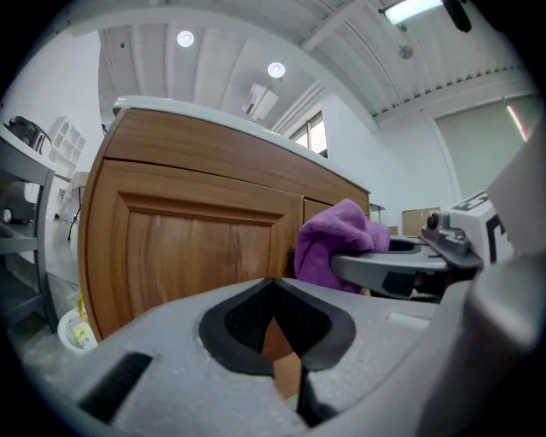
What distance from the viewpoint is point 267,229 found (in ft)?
0.573

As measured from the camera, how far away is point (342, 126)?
104.04 inches

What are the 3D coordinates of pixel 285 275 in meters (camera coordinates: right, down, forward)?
(0.018, 0.088, 0.180)

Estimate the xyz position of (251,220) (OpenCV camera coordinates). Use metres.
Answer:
(-0.028, 0.006, 0.163)

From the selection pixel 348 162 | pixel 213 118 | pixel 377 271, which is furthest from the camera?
pixel 348 162

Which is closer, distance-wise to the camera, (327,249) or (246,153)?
(327,249)

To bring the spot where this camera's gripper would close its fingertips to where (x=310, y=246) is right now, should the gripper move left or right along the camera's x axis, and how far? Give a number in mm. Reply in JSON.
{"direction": "right", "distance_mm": 29}

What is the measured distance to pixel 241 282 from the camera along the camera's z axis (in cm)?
14.9

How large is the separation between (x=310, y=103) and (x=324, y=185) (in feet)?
17.408

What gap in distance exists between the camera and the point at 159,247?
10.9cm

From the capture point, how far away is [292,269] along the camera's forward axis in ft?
0.583

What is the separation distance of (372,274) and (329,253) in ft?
0.142

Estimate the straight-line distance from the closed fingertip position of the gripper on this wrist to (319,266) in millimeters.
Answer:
40

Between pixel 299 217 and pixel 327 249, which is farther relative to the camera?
pixel 299 217

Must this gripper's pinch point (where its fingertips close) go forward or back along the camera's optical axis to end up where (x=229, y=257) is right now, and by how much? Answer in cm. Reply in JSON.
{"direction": "forward", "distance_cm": 3.6}

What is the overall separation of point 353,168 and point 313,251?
3.026 m

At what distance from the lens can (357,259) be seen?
0.302ft

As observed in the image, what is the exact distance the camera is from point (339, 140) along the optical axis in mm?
2723

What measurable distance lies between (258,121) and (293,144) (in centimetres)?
657.5

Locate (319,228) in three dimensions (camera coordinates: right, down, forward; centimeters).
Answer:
(4.0, 1.1, 10.7)

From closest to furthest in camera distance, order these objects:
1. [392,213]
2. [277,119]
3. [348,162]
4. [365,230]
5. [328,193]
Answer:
[365,230], [328,193], [392,213], [348,162], [277,119]

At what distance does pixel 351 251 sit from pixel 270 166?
0.492ft

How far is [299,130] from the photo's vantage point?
4731 millimetres

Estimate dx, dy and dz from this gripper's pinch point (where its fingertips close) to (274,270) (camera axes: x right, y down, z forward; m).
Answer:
(-0.007, 0.023, 0.062)

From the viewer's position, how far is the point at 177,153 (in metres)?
0.121

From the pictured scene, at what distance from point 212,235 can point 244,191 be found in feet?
0.216
